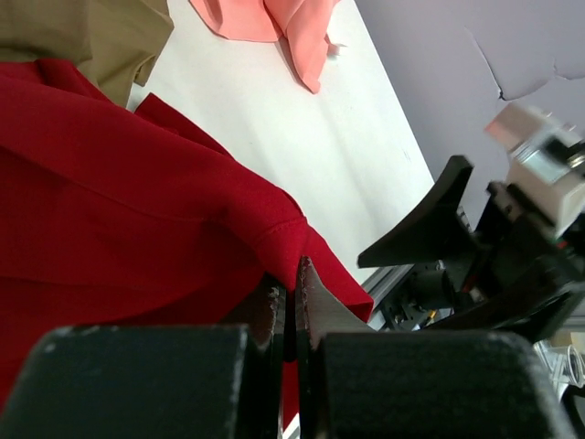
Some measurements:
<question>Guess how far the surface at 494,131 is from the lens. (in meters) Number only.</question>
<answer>0.216</answer>
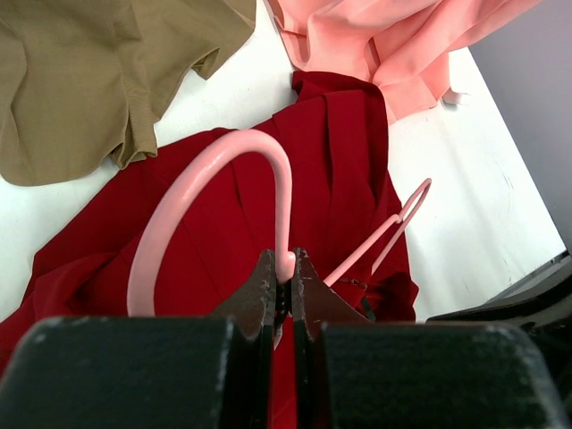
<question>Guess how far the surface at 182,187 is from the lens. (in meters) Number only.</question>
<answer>0.071</answer>
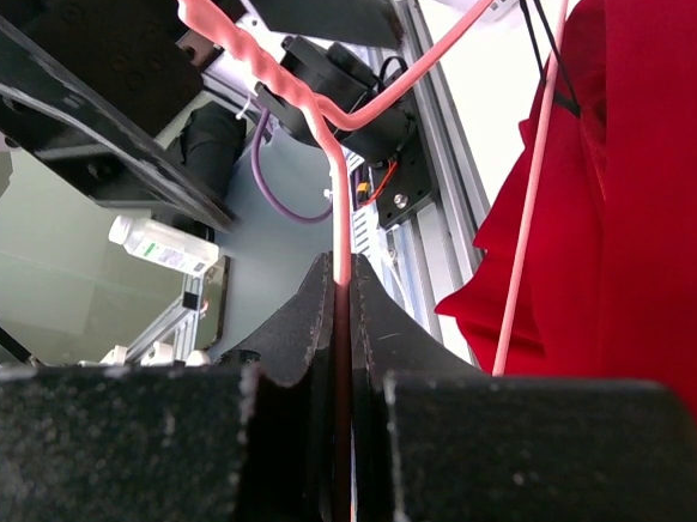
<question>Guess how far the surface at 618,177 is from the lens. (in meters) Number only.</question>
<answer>0.277</answer>
